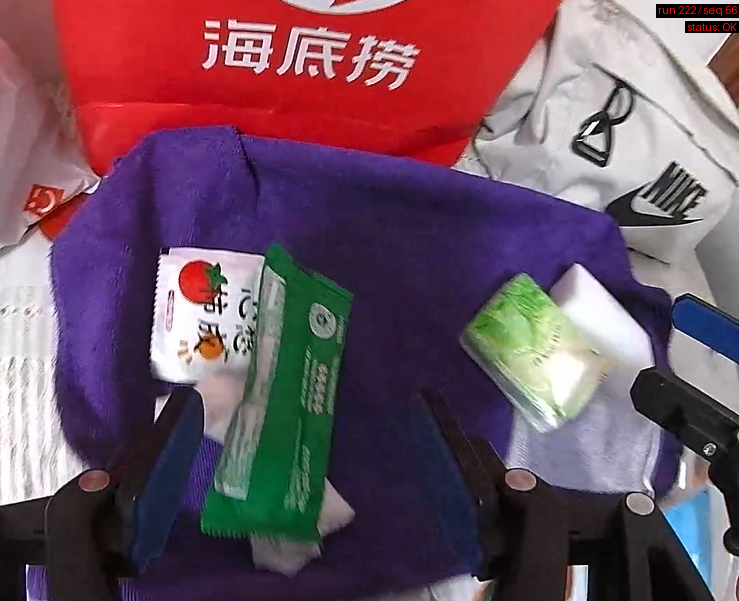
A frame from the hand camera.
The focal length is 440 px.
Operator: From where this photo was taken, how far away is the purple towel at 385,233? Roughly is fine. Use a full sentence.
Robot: The z-distance from the camera to the purple towel at 385,233 is 25 cm.
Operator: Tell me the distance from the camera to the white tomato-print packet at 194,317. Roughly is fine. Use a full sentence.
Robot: The camera depth at the white tomato-print packet at 194,317 is 18 cm.
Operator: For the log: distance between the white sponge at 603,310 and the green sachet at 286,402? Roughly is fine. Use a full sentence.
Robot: The distance from the white sponge at 603,310 to the green sachet at 286,402 is 20 cm.
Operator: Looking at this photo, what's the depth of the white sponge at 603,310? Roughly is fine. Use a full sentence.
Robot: The distance from the camera to the white sponge at 603,310 is 25 cm.
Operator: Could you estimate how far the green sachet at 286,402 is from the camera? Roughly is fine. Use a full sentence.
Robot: The distance from the camera to the green sachet at 286,402 is 17 cm.
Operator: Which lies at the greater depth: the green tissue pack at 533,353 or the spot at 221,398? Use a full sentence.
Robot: In this photo, of the green tissue pack at 533,353 and the spot at 221,398, the more distant one is the green tissue pack at 533,353.
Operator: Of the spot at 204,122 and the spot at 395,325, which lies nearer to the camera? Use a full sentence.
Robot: Checking the spot at 204,122 against the spot at 395,325, the one with less depth is the spot at 204,122.
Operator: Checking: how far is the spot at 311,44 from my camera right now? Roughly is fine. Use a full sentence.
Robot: From where the picture was taken, the spot at 311,44 is about 16 cm away.
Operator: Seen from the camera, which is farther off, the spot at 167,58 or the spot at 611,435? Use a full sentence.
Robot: Seen from the camera, of the spot at 167,58 and the spot at 611,435 the further one is the spot at 611,435.
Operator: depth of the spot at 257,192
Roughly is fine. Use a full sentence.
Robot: Measured from the camera, the spot at 257,192 is 22 cm away.
